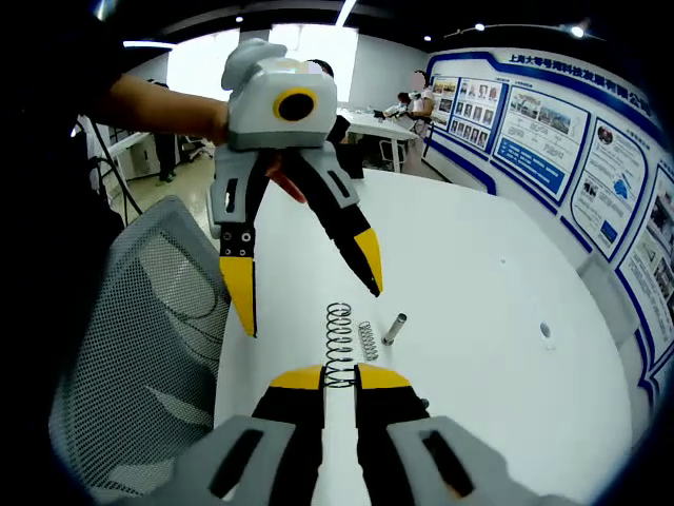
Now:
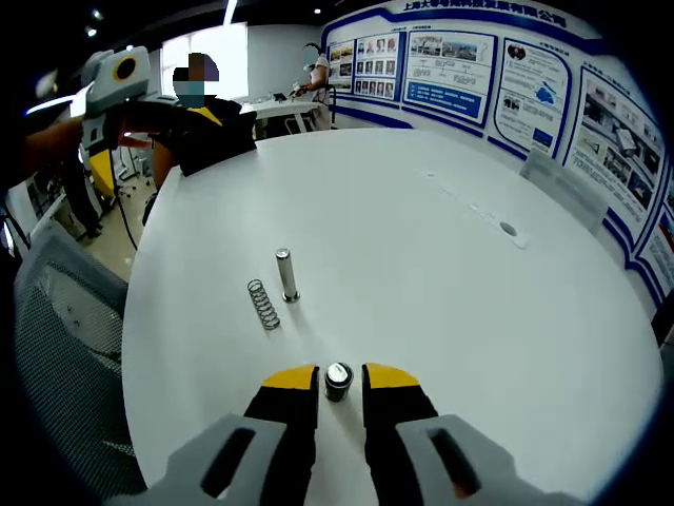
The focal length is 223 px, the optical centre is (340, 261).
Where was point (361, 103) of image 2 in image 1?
[454, 144]
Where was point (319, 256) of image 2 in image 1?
[411, 315]
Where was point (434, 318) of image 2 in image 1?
[470, 384]
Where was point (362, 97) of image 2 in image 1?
[456, 138]
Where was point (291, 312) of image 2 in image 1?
[386, 352]
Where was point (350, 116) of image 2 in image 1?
[441, 154]
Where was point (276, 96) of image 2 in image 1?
[376, 113]
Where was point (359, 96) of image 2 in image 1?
[453, 136]
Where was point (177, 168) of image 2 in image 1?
hidden
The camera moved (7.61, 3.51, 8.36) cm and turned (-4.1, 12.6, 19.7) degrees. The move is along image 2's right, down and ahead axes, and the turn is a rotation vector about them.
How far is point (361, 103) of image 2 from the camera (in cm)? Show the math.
Match in image 1: (454, 144)
Lens distortion: too large to triangulate
Estimated depth ≈ 285.0 cm
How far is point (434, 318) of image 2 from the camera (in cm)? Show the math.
Match in image 1: (470, 384)
Lens distortion: too large to triangulate
Estimated depth ≈ 19.6 cm
